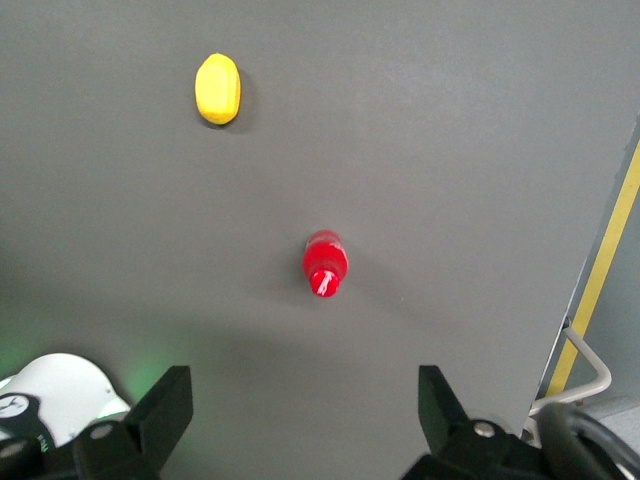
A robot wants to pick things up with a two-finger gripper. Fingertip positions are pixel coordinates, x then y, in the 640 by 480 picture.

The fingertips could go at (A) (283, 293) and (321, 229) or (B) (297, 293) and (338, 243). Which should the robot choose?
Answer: B

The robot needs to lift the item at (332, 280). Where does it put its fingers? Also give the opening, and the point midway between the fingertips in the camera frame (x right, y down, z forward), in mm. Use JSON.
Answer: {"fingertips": [[295, 269], [349, 265]], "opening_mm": 53, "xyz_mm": [-2, 27, 379]}

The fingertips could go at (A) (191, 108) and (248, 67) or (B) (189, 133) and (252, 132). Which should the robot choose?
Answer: A

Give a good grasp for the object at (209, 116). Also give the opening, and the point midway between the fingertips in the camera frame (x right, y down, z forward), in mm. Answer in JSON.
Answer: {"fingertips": [[201, 62], [242, 121]], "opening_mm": 87, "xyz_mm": [-130, -187, 486]}

